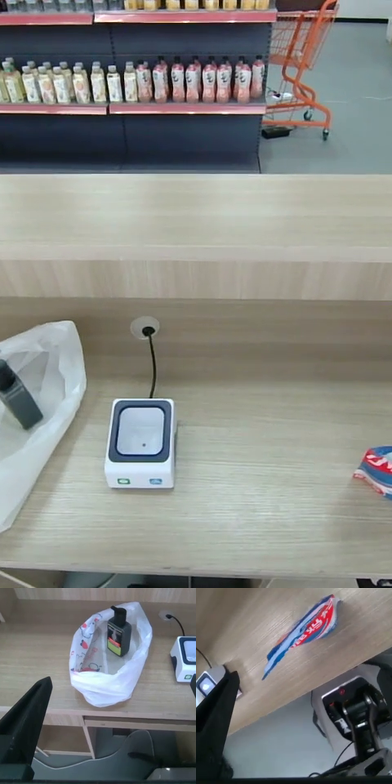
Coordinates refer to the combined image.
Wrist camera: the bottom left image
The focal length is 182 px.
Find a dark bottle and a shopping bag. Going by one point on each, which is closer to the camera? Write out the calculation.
Dark bottle: pixel (119, 634), depth: about 47.4 cm
Shopping bag: pixel (92, 652), depth: about 54.4 cm
Depths: 47.4 < 54.4
Answer: dark bottle
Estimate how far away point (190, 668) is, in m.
0.451
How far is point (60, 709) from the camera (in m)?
0.444
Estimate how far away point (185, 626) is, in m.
0.621
